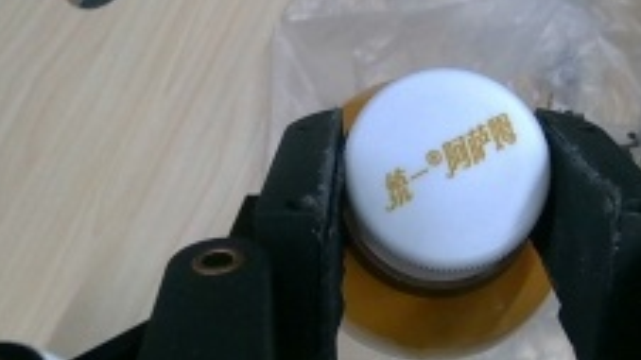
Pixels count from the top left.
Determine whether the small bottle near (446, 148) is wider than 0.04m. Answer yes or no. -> No.
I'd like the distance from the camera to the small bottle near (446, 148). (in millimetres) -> 91
